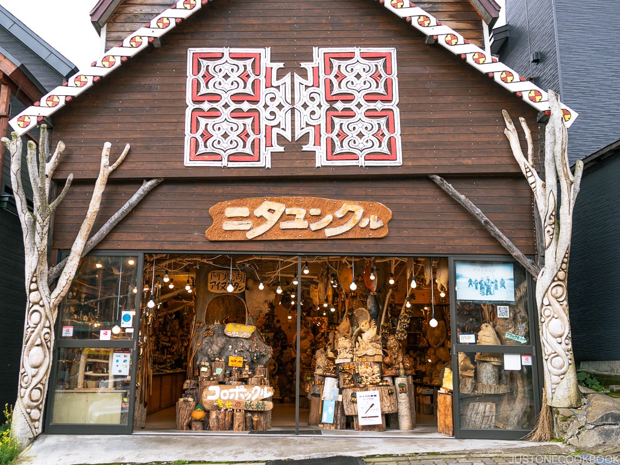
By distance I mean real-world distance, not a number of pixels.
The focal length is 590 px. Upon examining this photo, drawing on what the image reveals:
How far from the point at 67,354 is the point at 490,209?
764cm

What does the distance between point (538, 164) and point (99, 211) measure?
25.2ft

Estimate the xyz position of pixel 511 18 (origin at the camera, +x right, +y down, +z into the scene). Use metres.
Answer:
(5.48, -5.82, 16.05)

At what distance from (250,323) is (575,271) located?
680cm

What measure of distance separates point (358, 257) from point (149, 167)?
4.48m

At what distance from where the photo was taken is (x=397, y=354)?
11788 mm

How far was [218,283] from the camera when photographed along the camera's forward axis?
1260 cm

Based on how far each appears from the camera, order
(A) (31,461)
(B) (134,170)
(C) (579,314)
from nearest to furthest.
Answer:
(A) (31,461), (B) (134,170), (C) (579,314)

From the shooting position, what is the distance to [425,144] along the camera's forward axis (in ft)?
33.4

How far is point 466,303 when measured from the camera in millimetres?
10105

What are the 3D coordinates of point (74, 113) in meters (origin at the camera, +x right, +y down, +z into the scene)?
(-4.17, -2.11, 10.23)

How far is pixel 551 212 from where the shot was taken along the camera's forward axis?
31.6 feet

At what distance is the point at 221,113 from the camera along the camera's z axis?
1029 centimetres

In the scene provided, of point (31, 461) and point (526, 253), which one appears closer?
point (31, 461)

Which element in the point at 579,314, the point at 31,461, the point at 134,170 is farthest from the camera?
the point at 579,314

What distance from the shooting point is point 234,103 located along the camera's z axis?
406 inches

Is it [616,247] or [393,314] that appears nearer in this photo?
[616,247]

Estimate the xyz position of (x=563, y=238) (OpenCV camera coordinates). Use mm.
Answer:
(4034, 91, 9468)

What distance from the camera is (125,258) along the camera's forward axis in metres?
10.1

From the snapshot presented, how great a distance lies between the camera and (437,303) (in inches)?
555

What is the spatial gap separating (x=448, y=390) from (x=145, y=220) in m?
6.06

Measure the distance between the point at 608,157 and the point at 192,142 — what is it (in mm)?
7605
